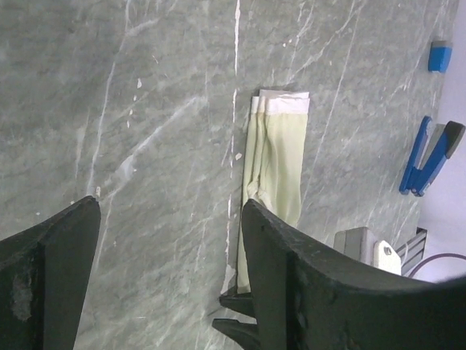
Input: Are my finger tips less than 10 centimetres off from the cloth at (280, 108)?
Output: no
